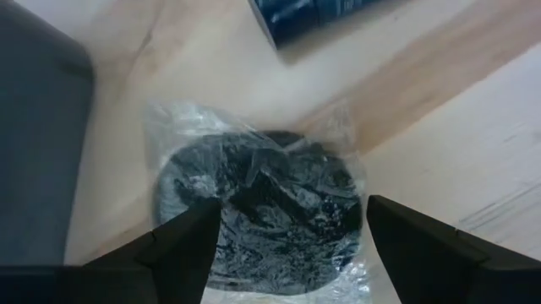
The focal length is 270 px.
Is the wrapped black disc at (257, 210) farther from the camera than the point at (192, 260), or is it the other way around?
the wrapped black disc at (257, 210)

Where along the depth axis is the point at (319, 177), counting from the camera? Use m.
0.124 m

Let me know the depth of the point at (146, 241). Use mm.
68 mm

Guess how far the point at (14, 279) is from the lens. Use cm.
3.5 cm

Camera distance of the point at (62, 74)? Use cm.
12.1 cm

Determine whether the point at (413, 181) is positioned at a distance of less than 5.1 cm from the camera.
no

